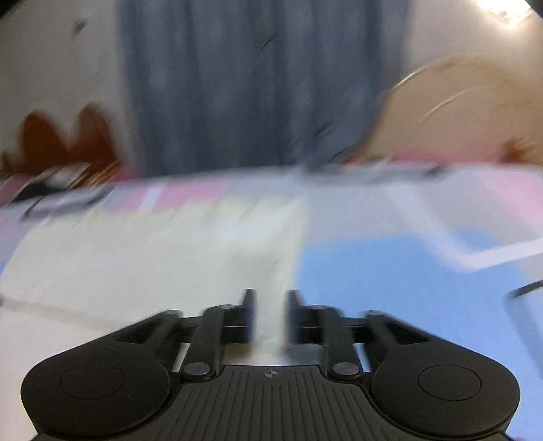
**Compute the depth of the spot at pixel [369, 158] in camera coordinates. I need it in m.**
Estimated at 1.178 meters.

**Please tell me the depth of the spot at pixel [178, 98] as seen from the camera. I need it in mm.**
Estimated at 953 millimeters.

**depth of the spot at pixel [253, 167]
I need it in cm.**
About 122.2 centimeters from the camera.

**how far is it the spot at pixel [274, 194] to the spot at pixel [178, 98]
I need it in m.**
Around 0.957 meters.

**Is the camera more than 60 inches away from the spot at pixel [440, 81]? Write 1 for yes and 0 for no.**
0

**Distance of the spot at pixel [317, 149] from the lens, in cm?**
I'd say 106.6 centimeters.

